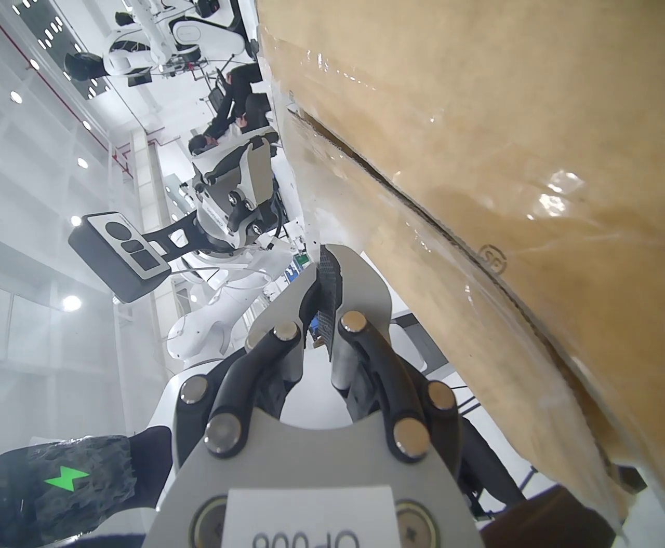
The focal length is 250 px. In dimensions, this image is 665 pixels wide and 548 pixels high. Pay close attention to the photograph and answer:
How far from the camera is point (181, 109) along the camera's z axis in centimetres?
531.2

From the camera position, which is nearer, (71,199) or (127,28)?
(127,28)

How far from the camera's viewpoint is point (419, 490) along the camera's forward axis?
50 millimetres

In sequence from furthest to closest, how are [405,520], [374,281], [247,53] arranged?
[247,53] → [374,281] → [405,520]

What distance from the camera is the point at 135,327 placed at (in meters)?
3.769

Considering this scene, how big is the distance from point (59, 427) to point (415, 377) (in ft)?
12.697

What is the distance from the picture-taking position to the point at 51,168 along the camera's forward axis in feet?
12.762

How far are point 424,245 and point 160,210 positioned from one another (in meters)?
5.908

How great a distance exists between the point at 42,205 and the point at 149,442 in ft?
16.378

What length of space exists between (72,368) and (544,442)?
13.611 ft

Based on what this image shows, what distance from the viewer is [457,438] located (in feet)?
0.197

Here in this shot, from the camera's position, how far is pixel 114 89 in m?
4.881

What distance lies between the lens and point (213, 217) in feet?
0.743

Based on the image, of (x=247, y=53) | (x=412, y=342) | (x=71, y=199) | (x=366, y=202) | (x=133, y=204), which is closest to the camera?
(x=366, y=202)

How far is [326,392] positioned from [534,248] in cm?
55.6

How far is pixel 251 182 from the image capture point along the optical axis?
6.83 inches

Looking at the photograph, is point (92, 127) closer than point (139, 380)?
No

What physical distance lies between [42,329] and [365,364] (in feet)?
13.813

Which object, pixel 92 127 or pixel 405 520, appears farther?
pixel 92 127

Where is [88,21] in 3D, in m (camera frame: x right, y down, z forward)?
(-4.153, -4.493, 3.941)

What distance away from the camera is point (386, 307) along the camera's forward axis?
0.304 ft

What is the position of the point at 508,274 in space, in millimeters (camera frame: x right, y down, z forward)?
(53, 2, 67)

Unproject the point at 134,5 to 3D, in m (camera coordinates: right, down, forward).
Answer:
(-0.977, -1.406, 1.187)
